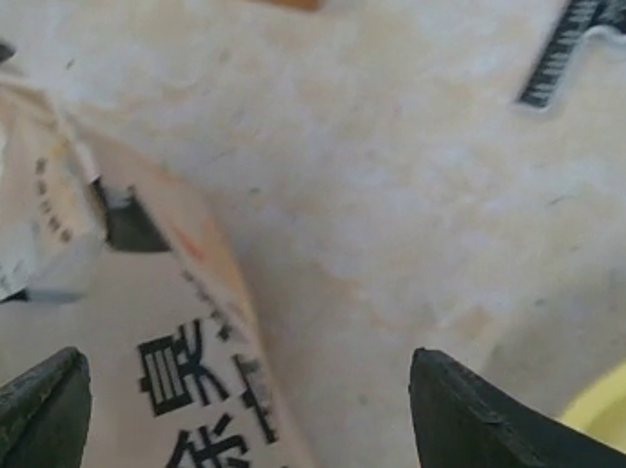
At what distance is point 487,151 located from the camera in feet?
1.328

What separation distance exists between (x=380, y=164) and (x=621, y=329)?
0.156 metres

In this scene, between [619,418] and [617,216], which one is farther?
[617,216]

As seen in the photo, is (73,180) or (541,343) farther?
(541,343)

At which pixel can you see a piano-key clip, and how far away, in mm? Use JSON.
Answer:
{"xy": [585, 0], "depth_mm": 409}

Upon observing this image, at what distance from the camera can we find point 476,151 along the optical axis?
0.405 m

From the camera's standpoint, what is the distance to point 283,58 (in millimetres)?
419

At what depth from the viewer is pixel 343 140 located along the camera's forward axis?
408 millimetres

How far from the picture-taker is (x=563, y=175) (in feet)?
1.315

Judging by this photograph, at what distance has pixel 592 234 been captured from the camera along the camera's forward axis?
15.50 inches

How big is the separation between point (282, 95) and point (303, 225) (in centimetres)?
7.8

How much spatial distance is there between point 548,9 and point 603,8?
0.099ft

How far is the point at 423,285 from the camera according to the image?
1.281ft

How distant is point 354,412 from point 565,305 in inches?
4.97

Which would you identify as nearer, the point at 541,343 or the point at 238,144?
the point at 541,343

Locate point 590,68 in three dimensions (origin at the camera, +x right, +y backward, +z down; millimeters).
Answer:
(156, -413, -93)

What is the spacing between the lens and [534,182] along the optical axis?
400 millimetres

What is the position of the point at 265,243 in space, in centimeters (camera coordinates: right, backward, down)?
(-2.7, -39.8, 0.6)
